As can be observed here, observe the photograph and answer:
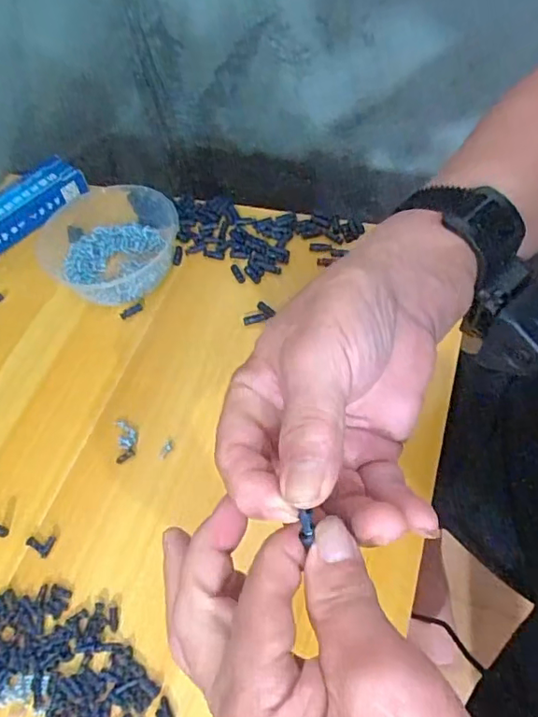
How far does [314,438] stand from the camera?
20.2 centimetres

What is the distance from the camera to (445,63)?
30.61 inches

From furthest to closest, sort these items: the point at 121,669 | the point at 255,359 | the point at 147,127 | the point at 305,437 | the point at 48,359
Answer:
1. the point at 147,127
2. the point at 48,359
3. the point at 121,669
4. the point at 255,359
5. the point at 305,437

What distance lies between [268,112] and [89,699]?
2.756 ft

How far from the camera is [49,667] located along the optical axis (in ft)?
1.265

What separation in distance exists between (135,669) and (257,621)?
0.816ft

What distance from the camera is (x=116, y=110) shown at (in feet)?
2.949

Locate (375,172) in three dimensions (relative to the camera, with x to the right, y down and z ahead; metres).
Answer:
(0.185, -0.325, 0.955)

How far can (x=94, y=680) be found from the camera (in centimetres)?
37.9

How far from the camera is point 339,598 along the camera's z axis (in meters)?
0.189

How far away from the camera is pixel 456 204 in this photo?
26.4 cm

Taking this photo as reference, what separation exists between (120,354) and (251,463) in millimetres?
350

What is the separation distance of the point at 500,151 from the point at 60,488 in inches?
16.07

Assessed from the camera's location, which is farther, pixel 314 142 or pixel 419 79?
pixel 314 142

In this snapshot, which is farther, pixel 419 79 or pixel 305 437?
pixel 419 79

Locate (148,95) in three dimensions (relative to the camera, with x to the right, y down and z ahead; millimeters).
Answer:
(-196, -425, 886)

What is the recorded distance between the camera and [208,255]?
0.581 metres

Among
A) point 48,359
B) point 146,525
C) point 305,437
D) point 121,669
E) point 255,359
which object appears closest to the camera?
point 305,437

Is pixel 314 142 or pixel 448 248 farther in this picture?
pixel 314 142

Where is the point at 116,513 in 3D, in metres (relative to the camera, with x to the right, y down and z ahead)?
(-0.123, 0.125, 0.441)

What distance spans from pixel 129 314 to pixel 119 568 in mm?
245

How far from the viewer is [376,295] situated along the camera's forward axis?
235 millimetres

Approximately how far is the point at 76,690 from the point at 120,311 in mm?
327
